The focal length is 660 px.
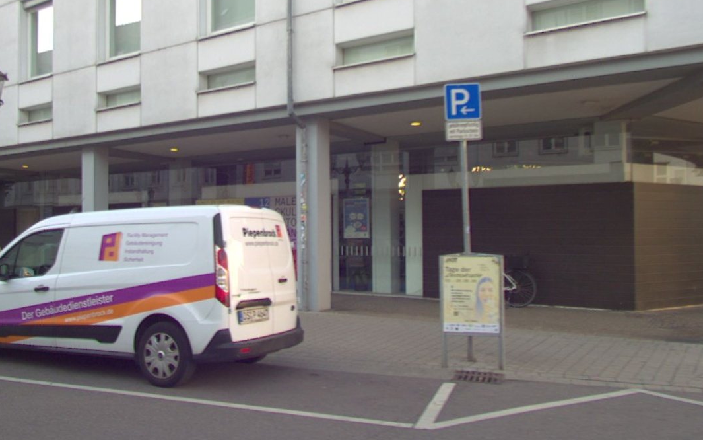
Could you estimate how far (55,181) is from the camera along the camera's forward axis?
21242 mm

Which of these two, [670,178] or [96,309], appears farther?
[670,178]

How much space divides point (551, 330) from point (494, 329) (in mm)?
2893

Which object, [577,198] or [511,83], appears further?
[577,198]

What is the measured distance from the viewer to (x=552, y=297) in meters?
12.7

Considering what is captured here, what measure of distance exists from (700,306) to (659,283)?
1396mm

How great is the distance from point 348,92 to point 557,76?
10.7ft

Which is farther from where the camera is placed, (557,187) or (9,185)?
(9,185)

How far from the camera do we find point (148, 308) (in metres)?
6.32

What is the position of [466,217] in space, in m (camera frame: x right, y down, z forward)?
(2.20, -0.06, 13.46)

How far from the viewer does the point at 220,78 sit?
517 inches

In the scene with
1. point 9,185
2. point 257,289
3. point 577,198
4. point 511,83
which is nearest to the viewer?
point 257,289

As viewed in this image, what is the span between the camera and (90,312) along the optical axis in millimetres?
6634

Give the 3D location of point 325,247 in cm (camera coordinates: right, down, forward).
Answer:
(-50, 49, 1217)

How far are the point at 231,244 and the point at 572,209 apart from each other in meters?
8.04

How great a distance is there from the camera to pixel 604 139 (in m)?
12.7

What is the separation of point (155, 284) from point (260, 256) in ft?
3.61

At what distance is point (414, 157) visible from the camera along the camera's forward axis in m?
18.3

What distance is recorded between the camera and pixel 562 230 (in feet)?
41.5

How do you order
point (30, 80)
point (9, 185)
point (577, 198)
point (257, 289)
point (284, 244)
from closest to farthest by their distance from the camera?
point (257, 289) → point (284, 244) → point (577, 198) → point (30, 80) → point (9, 185)

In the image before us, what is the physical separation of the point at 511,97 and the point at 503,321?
4.48 metres

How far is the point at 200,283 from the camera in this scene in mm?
6208

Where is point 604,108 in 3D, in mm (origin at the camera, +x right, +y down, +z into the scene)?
(4170, -1828, 11843)
